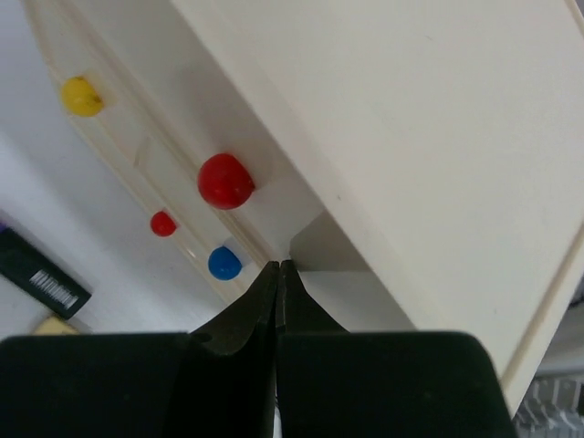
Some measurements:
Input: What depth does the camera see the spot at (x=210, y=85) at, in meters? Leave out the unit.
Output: 0.094
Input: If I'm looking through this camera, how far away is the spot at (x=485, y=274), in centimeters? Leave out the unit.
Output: 11.9
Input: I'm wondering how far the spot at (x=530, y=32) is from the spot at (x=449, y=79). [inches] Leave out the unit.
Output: 2.3
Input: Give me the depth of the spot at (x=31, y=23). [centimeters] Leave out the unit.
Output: 17.5
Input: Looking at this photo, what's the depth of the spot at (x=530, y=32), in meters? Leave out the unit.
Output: 0.145
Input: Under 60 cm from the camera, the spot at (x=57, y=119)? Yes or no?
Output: yes
